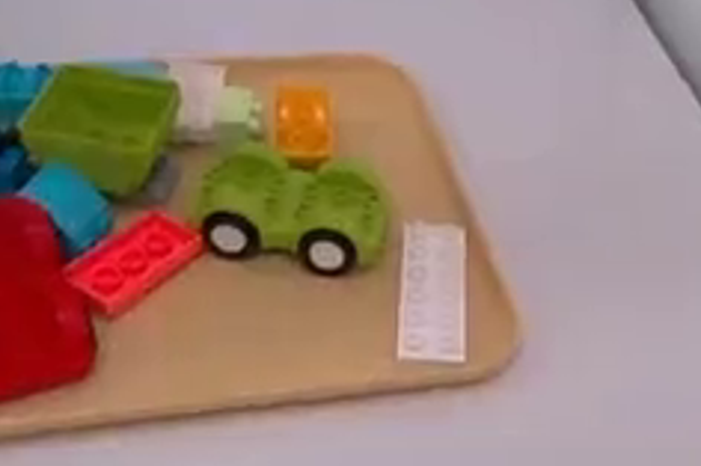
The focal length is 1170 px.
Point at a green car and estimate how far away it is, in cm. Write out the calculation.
Location: (325, 218)
Edges: (201, 196), (388, 226)
Size in the image = sqrt((388 - 201)^2 + (226 - 196)^2) = 189 px
Physical size: about 9.2 cm
Distance from the camera = focal length * physical size / size in the image = 1170 * 9.2 / 189 = 57.0 cm
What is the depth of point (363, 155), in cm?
65.2
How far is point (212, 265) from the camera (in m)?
0.572
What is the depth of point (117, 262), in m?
0.545
